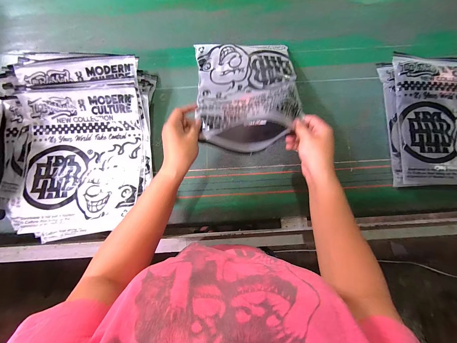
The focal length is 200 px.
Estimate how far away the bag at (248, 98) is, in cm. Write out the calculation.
Edges: (248, 45), (248, 154)
True size ~ 23.6 cm
Apparent size = 154 - 45 = 109 px
Depth = focal length * true size / apparent size = 200 * 23.6 / 109 = 43.3 cm
